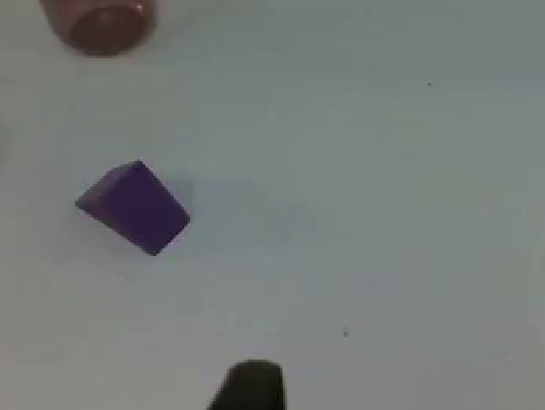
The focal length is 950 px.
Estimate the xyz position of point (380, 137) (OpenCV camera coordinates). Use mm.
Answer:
(59, -37, 516)

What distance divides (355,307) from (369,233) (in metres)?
0.045

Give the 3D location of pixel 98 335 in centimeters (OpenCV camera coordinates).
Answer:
(-8.1, 6.1, 45.6)

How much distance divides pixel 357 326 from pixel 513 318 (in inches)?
2.86

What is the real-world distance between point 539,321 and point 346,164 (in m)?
0.133

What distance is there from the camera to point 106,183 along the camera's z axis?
48.1cm

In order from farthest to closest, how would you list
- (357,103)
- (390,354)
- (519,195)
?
(357,103) → (519,195) → (390,354)

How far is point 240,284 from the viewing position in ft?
1.528

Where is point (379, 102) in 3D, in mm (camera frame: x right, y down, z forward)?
(60, -58, 532)

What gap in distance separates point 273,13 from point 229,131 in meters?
0.101

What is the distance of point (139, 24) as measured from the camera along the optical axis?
1.853 feet

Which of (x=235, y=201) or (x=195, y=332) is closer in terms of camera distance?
(x=195, y=332)

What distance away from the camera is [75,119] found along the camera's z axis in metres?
0.544

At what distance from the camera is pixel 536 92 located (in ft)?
1.728

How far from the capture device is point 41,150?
0.532 meters

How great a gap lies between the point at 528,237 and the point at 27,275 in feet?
0.818

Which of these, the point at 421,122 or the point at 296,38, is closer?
the point at 421,122

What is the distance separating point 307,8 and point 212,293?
8.36 inches

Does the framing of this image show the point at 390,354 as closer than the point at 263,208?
Yes

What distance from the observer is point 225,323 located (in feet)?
1.486

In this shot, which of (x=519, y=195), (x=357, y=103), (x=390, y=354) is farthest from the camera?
(x=357, y=103)

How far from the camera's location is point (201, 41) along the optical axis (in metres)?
0.577

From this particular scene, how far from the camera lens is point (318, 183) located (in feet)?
1.641
